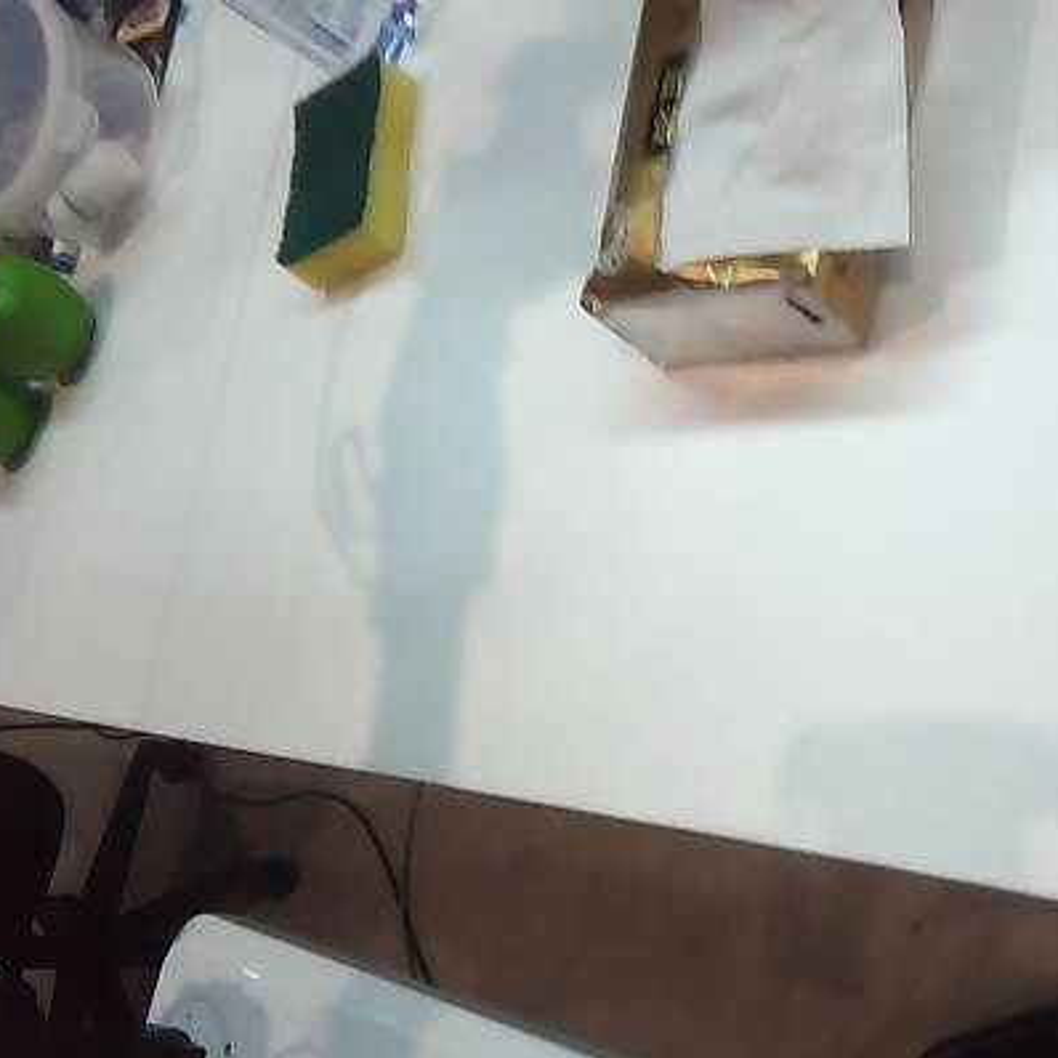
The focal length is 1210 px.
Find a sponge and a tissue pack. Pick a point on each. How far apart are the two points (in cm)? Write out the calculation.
Sponge: pixel (349, 200), depth ≈ 62.1 cm
Tissue pack: pixel (785, 304), depth ≈ 40.7 cm
Offset across the image ≈ 23.7 cm
Depth offset = 62.1 - 40.7 = 21.4 cm
Straight-line distance = sqrt(offset across the image^2 + depth offset^2) = sqrt(23.7^2 + 21.4^2) = 31.9 cm
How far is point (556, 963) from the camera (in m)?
1.528
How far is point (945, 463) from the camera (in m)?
0.399
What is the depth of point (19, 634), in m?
0.826
